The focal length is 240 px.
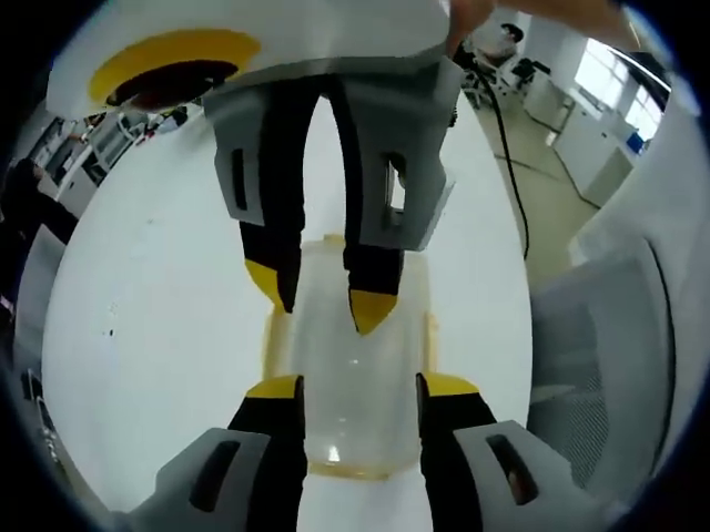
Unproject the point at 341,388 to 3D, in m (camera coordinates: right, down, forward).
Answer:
(-0.019, 0.115, 0.201)

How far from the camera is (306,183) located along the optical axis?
0.316m

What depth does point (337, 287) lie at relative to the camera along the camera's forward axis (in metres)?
0.247

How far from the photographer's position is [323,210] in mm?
294

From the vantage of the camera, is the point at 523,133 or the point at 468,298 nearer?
the point at 468,298

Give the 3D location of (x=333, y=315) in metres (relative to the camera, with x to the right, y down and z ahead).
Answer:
(-0.028, 0.049, 0.234)

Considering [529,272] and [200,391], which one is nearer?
[200,391]

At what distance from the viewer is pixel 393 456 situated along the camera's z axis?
0.557 ft

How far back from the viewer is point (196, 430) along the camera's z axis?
0.543ft

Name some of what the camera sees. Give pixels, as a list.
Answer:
- grey mesh chair (599, 344)

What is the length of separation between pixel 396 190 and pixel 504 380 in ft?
0.905

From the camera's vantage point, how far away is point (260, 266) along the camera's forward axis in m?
0.113

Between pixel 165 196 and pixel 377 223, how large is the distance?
46.0 centimetres

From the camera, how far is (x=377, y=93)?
1.98 inches

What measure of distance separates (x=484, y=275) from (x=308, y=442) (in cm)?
26.5

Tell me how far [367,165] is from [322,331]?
0.190 meters

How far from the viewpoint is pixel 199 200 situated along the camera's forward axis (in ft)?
1.010

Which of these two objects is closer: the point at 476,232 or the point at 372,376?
the point at 372,376
